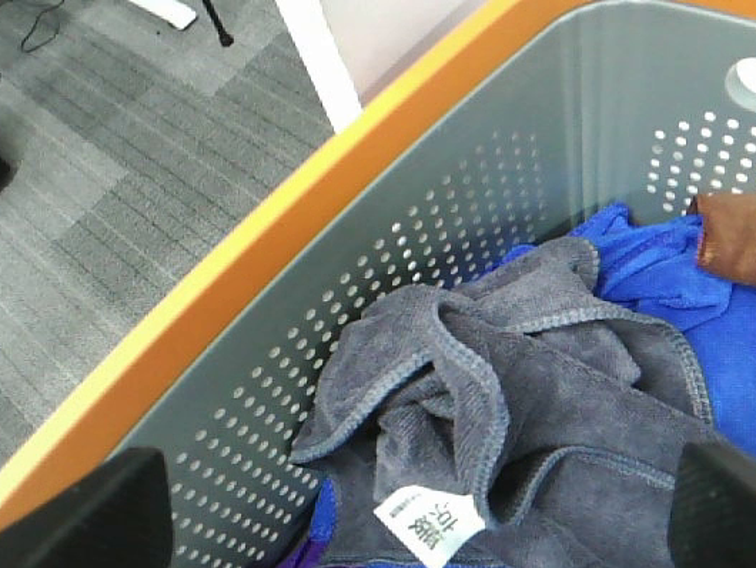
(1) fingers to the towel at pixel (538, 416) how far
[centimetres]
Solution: 13.9cm.
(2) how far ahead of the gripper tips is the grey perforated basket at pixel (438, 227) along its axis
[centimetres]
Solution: 20.8cm.
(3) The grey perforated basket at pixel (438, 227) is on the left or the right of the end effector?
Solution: Right.
